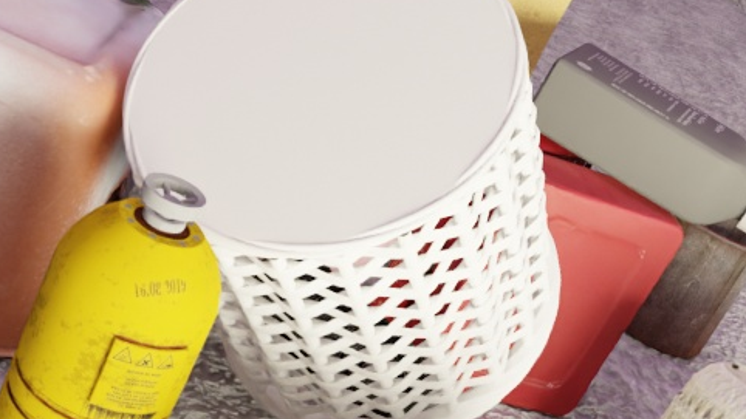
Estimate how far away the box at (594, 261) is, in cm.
88.3
